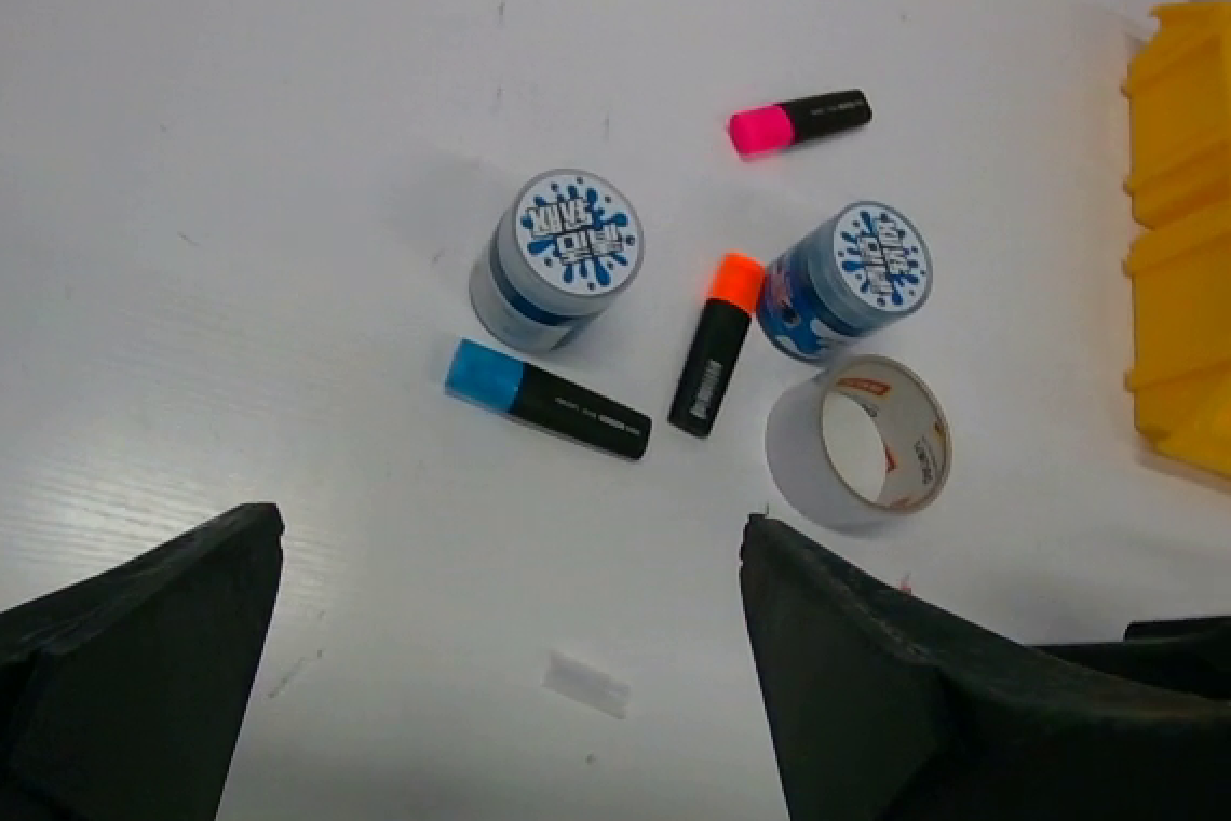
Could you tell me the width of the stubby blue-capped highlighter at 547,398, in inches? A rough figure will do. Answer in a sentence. A gripper closing on the stubby blue-capped highlighter at 547,398 needs an opening of about 1 inch.
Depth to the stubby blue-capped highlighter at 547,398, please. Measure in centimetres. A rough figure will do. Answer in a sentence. In this image, the depth of the stubby blue-capped highlighter at 547,398 is roughly 41 centimetres.
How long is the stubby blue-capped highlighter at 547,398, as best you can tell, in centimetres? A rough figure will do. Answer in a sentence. Physically, the stubby blue-capped highlighter at 547,398 is about 10 centimetres in length.
